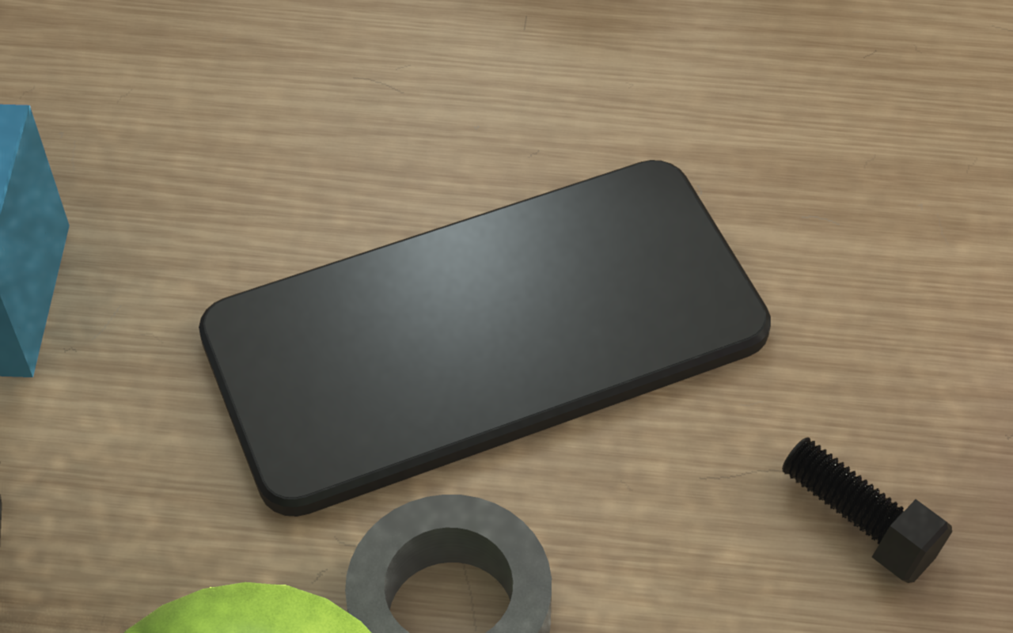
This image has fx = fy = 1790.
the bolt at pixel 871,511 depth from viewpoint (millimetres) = 461
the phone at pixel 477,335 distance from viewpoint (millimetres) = 499
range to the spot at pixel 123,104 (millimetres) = 561
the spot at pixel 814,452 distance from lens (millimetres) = 469
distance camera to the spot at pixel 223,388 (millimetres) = 490
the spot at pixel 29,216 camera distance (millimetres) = 492
